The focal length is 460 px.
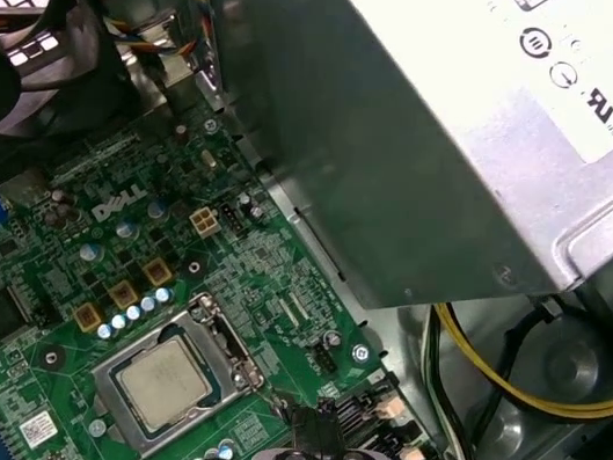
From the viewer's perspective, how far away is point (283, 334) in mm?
213

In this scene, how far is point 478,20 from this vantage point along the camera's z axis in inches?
3.58

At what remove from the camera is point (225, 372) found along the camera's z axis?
0.205 metres

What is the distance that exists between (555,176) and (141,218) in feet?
0.594

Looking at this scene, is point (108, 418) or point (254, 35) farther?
point (108, 418)

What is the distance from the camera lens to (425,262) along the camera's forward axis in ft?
0.421

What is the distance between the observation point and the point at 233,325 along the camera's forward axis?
210 mm

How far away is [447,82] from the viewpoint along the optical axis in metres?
0.088

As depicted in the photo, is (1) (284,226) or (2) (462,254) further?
(1) (284,226)

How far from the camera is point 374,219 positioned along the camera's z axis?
146mm

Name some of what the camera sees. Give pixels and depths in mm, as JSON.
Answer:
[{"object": "cpu", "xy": [162, 384], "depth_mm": 197}, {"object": "silver power supply", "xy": [438, 132], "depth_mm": 89}]

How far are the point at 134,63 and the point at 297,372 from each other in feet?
0.510

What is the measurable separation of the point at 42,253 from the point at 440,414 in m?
0.199

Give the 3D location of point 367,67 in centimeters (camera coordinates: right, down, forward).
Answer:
(1.3, -3.4, 9.7)

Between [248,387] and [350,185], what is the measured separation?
11.0cm

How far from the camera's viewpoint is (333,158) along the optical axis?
0.483 feet

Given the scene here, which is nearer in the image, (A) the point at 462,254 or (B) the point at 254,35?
(A) the point at 462,254

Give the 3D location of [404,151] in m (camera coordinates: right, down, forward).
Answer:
(0.022, -0.018, 0.104)
